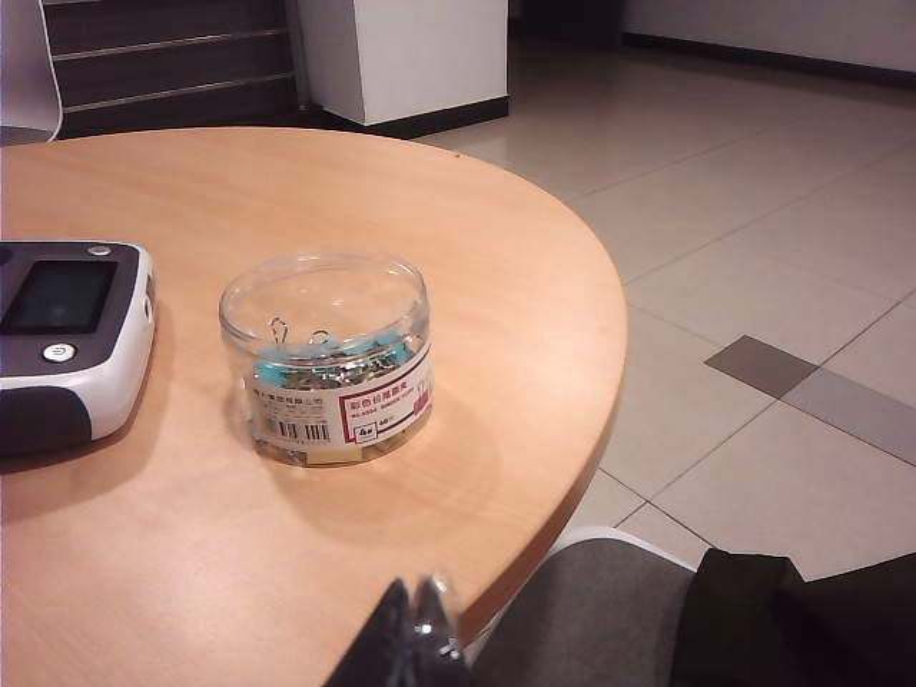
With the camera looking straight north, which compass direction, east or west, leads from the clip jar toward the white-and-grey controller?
west
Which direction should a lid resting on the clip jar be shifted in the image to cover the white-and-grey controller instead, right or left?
left
